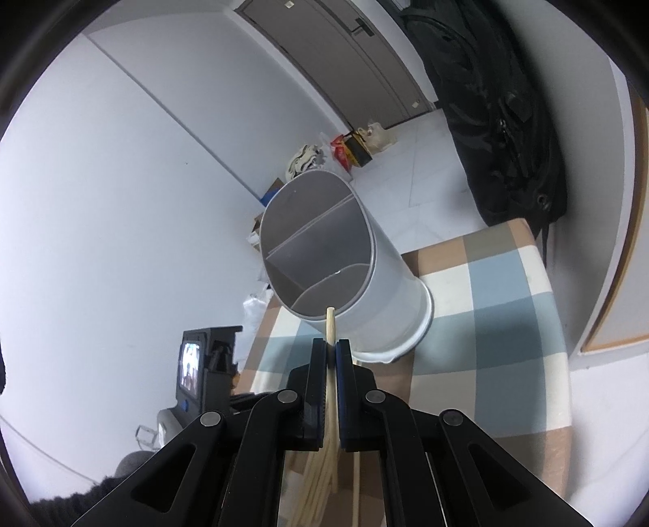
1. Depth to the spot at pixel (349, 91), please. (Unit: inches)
The depth is 72.1 in.
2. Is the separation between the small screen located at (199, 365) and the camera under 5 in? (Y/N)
N.
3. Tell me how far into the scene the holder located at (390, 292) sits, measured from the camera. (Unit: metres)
I'd say 0.196 m.
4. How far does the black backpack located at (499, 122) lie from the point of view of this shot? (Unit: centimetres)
Close to 19.5 cm.
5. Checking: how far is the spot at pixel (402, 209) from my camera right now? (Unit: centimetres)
112.6 cm or so.
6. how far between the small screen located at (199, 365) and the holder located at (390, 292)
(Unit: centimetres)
About 16.1 cm apart.
